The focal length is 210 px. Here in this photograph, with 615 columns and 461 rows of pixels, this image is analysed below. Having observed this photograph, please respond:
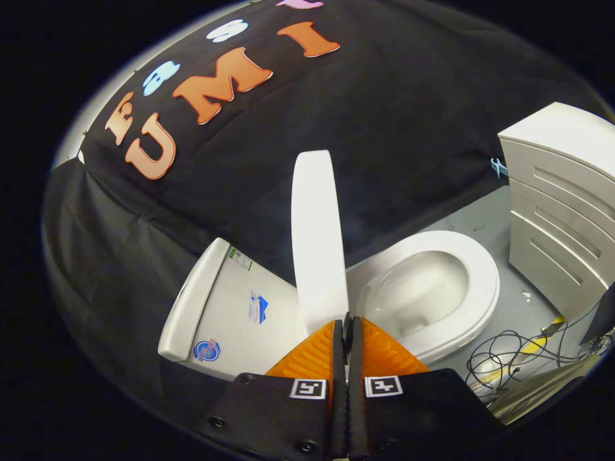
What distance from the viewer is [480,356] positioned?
37.2 cm

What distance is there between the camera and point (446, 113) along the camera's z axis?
2.193 feet

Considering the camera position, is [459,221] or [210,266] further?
[459,221]

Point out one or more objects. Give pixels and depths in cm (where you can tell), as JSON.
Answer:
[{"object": "tank", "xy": [228, 307], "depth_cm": 40.1}, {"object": "bowl", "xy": [417, 294]}, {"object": "white toilet lid", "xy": [316, 237]}, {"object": "open seat", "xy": [481, 288], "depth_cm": 26.1}, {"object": "grey floor", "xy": [507, 282], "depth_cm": 49.6}, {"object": "white drawer cabinet", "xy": [571, 211]}]

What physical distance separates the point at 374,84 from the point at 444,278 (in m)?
0.897

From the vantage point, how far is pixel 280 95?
696 mm

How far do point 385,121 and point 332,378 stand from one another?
0.969m

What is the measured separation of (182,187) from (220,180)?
0.235m

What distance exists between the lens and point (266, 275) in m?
0.599

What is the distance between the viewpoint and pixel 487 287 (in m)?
0.253

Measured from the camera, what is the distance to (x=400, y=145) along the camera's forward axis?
80.4 centimetres

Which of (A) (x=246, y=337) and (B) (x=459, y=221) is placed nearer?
(A) (x=246, y=337)

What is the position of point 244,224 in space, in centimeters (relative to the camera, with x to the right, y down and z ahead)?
(-33.8, -3.9, 108.3)

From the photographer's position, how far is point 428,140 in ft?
2.537

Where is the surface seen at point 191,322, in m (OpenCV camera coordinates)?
(-0.214, 0.176, 0.293)

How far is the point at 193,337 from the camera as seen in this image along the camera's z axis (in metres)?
0.272

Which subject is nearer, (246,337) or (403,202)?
(246,337)

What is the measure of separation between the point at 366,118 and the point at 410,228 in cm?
70.6
